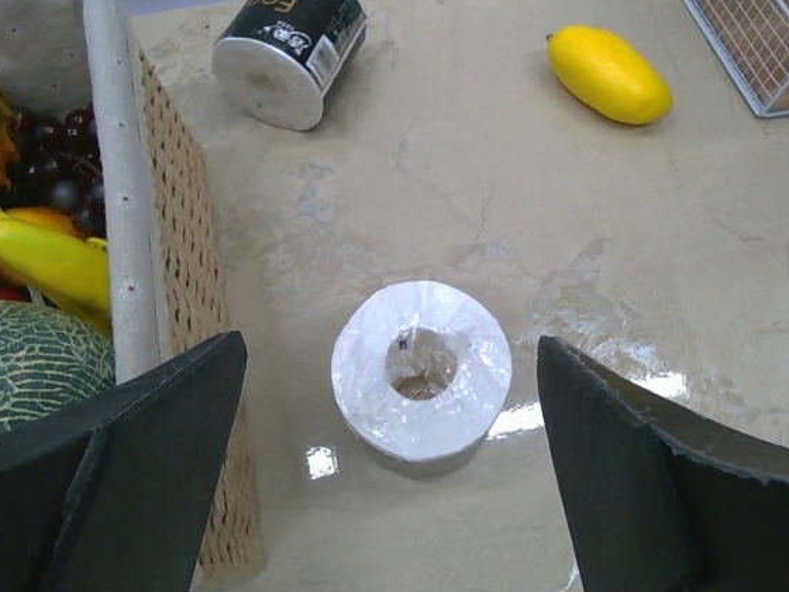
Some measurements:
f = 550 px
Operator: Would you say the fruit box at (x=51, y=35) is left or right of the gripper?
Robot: left
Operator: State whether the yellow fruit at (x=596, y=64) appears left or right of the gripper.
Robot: right
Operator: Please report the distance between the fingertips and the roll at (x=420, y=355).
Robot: approx. 15.6 centimetres
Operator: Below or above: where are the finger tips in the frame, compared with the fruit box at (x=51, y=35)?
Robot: below
